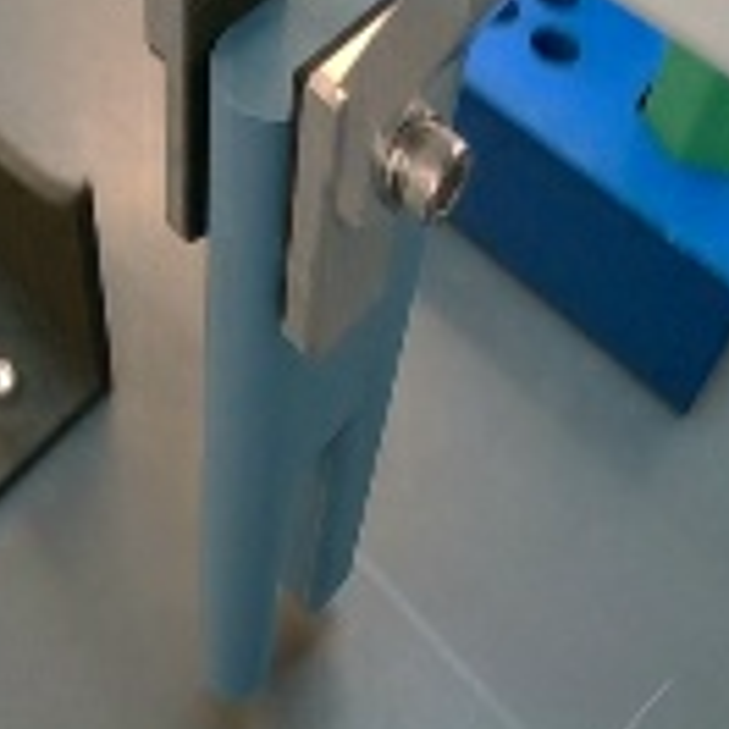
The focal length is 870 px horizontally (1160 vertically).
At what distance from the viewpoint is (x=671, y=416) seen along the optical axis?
1.092 feet

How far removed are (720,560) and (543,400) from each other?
69mm

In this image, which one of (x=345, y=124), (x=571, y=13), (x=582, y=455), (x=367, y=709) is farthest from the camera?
(x=571, y=13)

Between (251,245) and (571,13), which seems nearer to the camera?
(251,245)

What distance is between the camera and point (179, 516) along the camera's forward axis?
0.926 ft

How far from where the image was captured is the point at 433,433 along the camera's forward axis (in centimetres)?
31.4

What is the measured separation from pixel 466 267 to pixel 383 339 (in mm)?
167

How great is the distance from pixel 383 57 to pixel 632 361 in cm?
24.2

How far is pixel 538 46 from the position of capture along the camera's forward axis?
35.1 cm

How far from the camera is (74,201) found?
0.24 metres

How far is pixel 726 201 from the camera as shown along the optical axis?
1.033 ft

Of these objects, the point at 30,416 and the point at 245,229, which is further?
the point at 30,416

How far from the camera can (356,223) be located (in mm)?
131

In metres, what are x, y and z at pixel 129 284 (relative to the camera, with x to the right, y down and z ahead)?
(-0.090, -0.023, 0.327)

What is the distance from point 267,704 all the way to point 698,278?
17.4cm

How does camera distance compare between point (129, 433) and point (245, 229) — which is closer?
point (245, 229)

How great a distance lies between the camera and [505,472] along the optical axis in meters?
0.31

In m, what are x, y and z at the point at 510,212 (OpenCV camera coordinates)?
(0.053, -0.043, 0.341)

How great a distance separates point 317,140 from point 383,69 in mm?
12

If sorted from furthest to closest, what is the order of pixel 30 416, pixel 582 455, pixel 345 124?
pixel 582 455
pixel 30 416
pixel 345 124

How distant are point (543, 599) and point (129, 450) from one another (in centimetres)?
14.2

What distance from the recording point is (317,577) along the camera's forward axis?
0.25 m

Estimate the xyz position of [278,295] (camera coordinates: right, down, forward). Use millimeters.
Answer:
(-15, -9, 149)
